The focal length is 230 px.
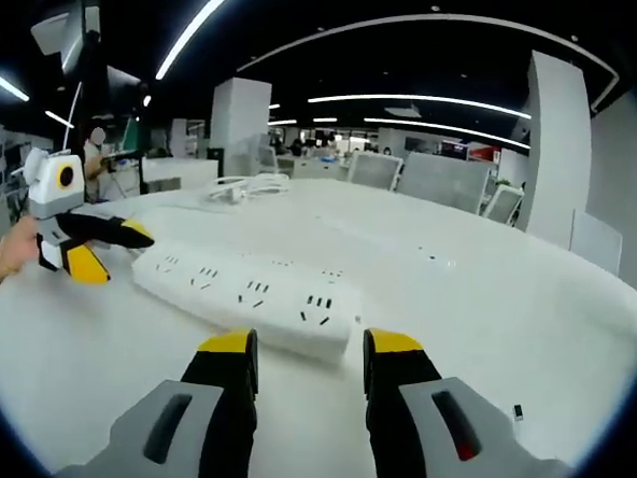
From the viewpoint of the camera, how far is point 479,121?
3.185 metres

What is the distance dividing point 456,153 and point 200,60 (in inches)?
195.42

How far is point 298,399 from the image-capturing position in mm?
109

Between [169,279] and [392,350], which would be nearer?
[392,350]

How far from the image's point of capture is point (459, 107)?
123.15 inches

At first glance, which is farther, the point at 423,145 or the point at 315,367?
the point at 423,145

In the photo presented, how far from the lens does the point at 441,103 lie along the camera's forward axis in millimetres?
3308

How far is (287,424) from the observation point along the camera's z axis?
9.2 cm

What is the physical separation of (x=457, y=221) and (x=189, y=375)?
0.683 metres

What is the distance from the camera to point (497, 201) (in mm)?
1139

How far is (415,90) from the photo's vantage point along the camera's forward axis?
10.849 feet

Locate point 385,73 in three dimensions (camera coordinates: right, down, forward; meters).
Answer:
(1.164, -2.763, 3.002)

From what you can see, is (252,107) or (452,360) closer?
(452,360)

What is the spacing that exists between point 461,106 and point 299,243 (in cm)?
455.0

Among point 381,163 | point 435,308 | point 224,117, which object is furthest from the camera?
point 224,117

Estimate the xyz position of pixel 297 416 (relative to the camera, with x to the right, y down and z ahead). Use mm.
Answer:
(-10, 98, 98)

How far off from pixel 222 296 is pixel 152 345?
0.069 meters

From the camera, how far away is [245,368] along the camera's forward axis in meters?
0.071

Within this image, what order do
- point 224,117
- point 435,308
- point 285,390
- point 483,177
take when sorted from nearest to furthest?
point 285,390 → point 435,308 → point 483,177 → point 224,117

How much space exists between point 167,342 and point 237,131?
484.3 cm

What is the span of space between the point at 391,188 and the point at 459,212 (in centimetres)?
108.9

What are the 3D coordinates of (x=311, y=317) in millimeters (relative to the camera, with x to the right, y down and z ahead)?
(-4, 50, 140)

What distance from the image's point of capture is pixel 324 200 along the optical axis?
0.596 metres
